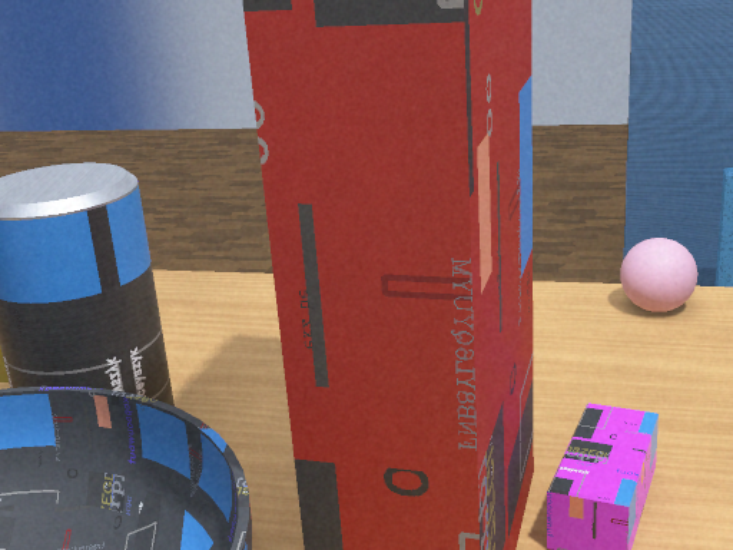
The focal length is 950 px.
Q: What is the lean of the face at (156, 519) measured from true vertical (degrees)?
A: 42
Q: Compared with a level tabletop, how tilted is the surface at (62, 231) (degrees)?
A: 90
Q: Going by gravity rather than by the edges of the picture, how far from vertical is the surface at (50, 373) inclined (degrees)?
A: 0
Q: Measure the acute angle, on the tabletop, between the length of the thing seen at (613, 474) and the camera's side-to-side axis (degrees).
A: 66
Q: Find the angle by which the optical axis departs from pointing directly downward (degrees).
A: 68
